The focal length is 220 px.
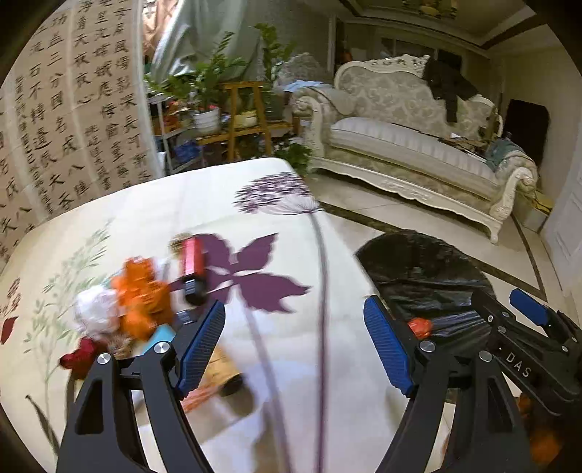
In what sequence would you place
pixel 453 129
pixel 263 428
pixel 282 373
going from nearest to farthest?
pixel 263 428 < pixel 282 373 < pixel 453 129

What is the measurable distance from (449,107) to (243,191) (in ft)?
6.388

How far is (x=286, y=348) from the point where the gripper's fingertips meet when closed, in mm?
47

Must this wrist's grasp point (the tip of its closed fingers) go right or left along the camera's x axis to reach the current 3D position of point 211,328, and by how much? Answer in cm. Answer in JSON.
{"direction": "left", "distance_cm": 3.8}

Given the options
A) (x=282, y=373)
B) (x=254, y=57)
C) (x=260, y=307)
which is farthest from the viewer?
(x=254, y=57)

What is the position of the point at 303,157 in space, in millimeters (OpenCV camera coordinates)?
(61, -568, 1390)

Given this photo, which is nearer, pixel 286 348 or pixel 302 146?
pixel 286 348

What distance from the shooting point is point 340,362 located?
142mm

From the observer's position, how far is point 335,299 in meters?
0.181

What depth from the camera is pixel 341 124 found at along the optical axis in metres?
1.339

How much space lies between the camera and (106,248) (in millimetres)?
226

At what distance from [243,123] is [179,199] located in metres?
0.964

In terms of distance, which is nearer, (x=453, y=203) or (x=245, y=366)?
(x=245, y=366)

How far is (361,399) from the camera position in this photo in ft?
0.393

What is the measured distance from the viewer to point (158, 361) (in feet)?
0.200

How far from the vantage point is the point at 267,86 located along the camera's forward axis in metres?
0.991

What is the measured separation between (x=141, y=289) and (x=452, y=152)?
5.229ft

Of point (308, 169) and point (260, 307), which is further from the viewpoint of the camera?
point (308, 169)

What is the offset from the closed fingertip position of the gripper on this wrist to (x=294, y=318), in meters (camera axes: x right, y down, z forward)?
(0.001, 0.024, 0.039)

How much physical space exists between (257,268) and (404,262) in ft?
1.001

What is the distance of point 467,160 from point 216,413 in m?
1.614

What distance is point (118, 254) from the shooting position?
0.219 metres

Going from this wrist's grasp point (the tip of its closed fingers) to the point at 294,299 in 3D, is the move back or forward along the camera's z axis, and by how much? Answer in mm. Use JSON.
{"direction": "forward", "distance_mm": 52}

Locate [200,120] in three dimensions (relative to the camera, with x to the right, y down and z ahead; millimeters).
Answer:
(-484, -647, 962)

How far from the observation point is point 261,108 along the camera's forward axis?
1.042 metres

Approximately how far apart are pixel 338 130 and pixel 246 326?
1.469m

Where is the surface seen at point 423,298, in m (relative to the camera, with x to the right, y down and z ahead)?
(0.213, 0.089, 0.316)
